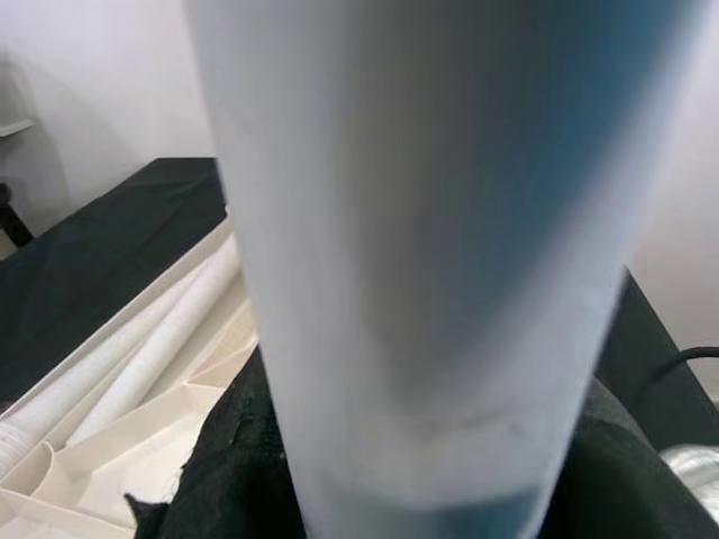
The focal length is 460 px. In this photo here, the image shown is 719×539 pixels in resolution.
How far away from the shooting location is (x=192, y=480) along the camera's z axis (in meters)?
0.063

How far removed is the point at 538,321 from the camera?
55 mm

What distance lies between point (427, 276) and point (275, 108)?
0.024m

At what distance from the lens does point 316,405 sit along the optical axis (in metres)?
0.063

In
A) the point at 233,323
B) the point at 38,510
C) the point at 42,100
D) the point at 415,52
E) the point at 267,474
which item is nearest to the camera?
the point at 415,52

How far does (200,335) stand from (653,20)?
0.452 m

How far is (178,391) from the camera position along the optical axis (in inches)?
15.03

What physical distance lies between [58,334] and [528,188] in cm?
58.9

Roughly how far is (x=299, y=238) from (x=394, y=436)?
3.0 centimetres

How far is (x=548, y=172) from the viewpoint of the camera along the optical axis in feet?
0.155

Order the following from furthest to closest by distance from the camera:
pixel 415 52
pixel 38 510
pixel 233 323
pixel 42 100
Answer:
pixel 42 100 → pixel 233 323 → pixel 38 510 → pixel 415 52

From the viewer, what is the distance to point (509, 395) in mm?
59

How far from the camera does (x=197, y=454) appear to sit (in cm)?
6.7

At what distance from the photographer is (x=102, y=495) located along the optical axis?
0.309 metres

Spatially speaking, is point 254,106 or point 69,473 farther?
point 69,473

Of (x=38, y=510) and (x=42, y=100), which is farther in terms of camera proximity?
(x=42, y=100)

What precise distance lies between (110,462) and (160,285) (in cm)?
21.1

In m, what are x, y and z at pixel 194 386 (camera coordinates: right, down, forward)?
(-0.141, 0.100, 0.387)

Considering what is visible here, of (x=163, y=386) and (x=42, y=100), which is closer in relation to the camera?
(x=163, y=386)

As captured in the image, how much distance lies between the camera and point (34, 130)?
3.059 feet

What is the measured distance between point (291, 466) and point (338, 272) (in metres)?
0.032

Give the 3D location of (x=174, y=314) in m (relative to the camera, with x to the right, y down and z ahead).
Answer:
(-0.181, 0.045, 0.443)

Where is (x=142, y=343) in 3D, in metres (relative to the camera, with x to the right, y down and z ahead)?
(-0.201, 0.068, 0.419)
